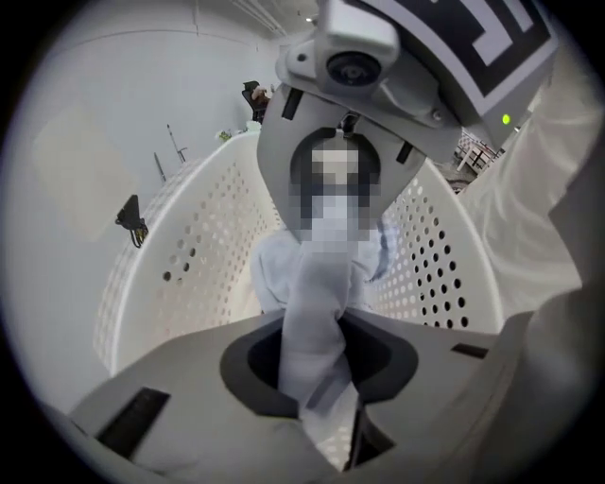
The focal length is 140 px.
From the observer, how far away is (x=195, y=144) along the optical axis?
4.490ft

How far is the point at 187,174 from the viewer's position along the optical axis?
1.619 feet

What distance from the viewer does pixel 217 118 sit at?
5.221 ft

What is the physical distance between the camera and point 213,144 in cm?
169.3

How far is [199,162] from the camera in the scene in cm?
54.7

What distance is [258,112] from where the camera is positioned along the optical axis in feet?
6.161
